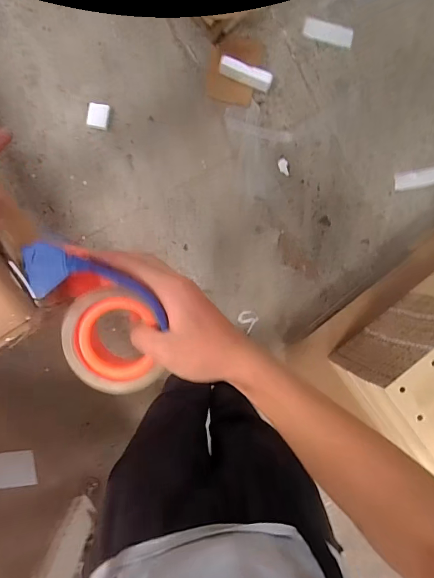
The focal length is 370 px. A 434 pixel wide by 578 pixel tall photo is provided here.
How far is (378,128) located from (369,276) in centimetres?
51.5

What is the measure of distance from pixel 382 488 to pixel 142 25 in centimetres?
138.9

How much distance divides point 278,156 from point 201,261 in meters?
0.439

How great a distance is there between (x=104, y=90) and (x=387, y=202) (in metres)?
1.028

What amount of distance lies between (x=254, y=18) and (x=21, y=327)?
4.235 feet

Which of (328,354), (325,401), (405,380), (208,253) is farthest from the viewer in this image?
(208,253)

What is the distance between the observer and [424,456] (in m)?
0.887

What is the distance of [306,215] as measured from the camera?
1.279 meters

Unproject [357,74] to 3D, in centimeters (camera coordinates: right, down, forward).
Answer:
(48.5, -74.5, 127.5)

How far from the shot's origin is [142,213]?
4.017 ft

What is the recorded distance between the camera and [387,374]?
0.894m

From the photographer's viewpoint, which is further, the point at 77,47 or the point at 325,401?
the point at 77,47

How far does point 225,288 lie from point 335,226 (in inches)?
17.44

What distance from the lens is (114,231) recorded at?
1.215m

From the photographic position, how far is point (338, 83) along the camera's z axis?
4.148 ft

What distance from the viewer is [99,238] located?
121.3cm

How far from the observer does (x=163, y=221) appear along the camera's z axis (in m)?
1.235

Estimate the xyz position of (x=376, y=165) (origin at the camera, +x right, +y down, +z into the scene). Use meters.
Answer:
(0.556, -0.432, 1.284)

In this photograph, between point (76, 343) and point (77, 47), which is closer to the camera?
point (76, 343)

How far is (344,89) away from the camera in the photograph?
126.5 cm

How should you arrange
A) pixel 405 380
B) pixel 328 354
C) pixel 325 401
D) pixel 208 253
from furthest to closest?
pixel 208 253 > pixel 328 354 > pixel 405 380 > pixel 325 401

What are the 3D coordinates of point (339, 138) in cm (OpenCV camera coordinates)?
(42.0, -51.8, 126.5)

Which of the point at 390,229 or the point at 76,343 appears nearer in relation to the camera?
the point at 76,343
